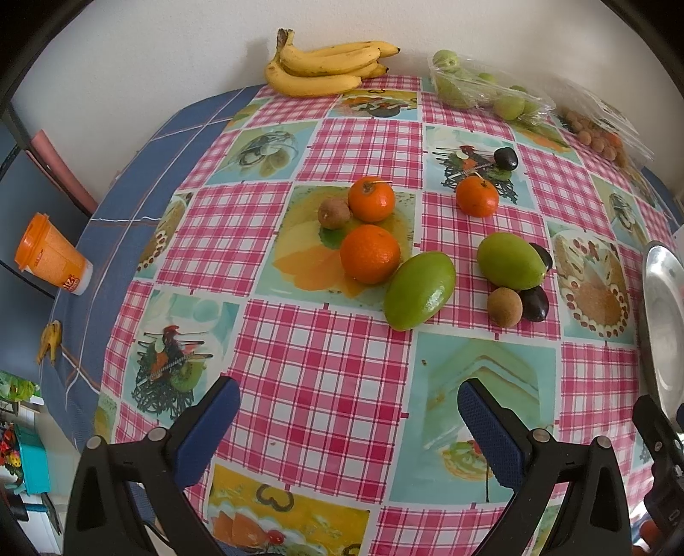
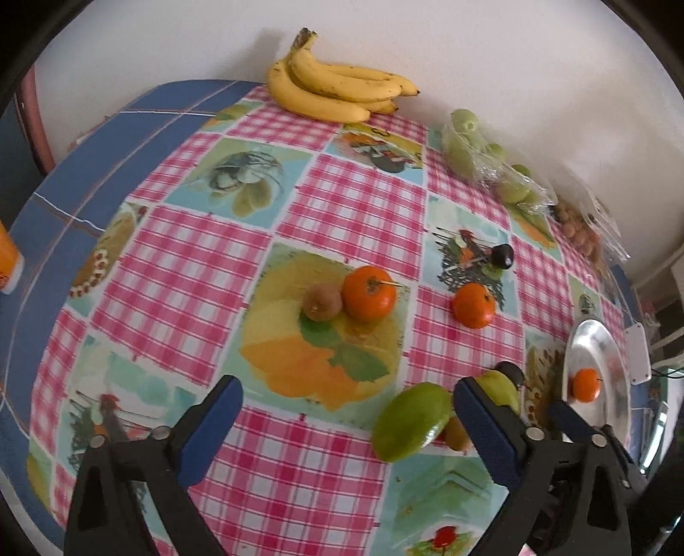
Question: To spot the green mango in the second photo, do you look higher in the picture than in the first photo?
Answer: No

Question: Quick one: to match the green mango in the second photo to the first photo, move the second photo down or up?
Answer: Up

